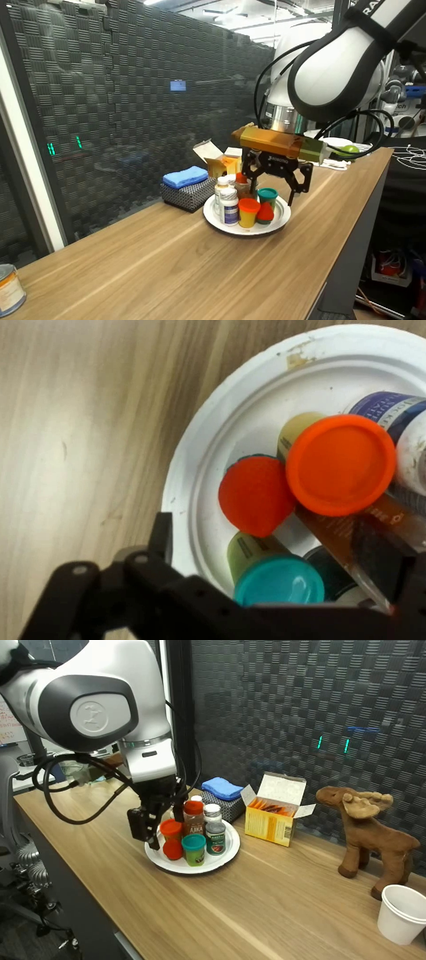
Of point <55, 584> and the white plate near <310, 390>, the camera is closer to point <55, 584>.
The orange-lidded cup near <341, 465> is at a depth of 17.2 cm.
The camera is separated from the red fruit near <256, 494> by 19.5 cm.
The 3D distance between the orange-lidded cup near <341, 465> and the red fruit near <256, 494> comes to 4.7 cm.
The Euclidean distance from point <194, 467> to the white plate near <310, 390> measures 8.4 cm.
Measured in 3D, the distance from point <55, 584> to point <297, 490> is 11.6 cm.
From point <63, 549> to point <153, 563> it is 13.6 cm.
